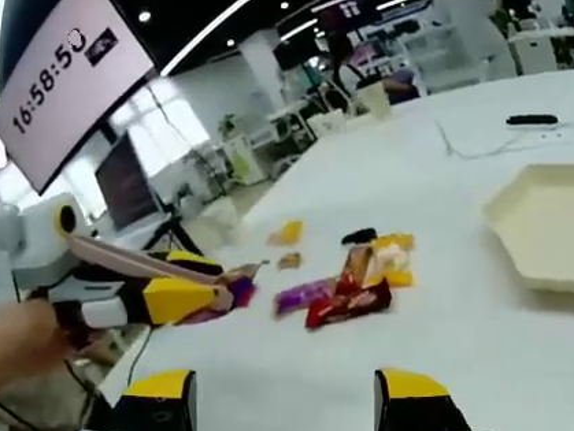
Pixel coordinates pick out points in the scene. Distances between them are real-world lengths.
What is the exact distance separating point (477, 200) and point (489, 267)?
0.127 metres

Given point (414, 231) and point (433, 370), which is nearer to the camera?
point (433, 370)

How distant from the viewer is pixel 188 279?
21.0 cm

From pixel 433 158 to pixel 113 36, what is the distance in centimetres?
70.5

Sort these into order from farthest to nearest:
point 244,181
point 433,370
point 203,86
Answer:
point 203,86 > point 244,181 > point 433,370

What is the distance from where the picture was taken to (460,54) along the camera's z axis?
1.350 m

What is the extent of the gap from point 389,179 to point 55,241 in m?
0.499

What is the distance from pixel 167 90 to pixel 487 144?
5.169 meters

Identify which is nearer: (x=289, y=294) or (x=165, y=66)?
(x=289, y=294)

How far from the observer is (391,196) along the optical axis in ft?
1.481

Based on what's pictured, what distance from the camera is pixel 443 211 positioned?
0.348 m

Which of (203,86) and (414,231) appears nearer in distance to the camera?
(414,231)

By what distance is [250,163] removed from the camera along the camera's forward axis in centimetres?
378.8

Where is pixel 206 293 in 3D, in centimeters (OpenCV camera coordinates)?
(-5.4, 5.2, 18.5)

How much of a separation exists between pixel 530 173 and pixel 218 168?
4.243 meters

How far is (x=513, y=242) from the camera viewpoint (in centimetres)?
23.5

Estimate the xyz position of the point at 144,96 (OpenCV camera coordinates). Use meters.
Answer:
(-2.403, -2.076, 4.236)

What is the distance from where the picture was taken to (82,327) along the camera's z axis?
0.547 feet

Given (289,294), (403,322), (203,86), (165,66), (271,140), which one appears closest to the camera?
(403,322)

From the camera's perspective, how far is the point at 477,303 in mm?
211

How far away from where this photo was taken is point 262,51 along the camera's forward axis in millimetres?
4932

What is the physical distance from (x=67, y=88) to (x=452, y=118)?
0.947 meters

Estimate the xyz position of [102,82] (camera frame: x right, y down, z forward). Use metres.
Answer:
(-0.415, -0.312, 0.513)
